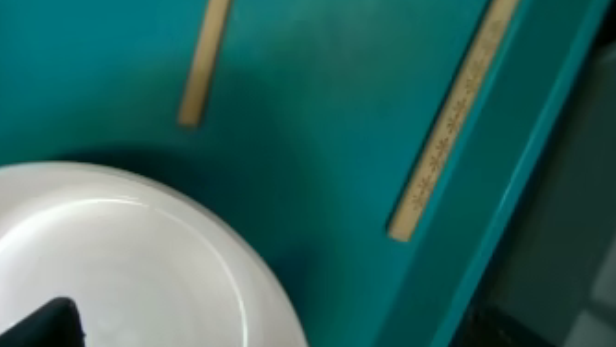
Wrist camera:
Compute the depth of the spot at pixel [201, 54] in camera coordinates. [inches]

7.0

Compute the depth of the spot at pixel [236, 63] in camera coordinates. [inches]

7.3

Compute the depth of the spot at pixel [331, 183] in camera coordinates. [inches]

7.5

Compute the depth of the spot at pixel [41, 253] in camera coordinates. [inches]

7.2

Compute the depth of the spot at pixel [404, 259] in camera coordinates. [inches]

7.7

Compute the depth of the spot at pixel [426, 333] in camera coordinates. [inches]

7.7

